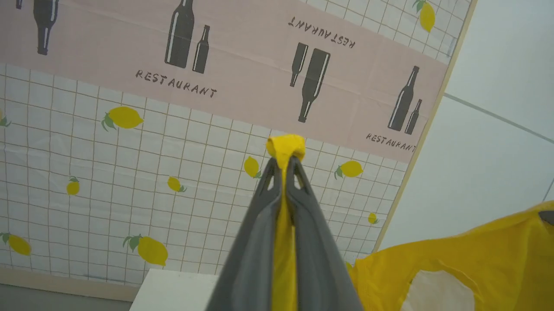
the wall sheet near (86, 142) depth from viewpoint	47 cm
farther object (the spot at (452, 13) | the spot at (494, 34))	the spot at (494, 34)
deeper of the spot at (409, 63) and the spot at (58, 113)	the spot at (409, 63)
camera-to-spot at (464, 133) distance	86 cm
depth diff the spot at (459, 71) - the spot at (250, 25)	32 cm
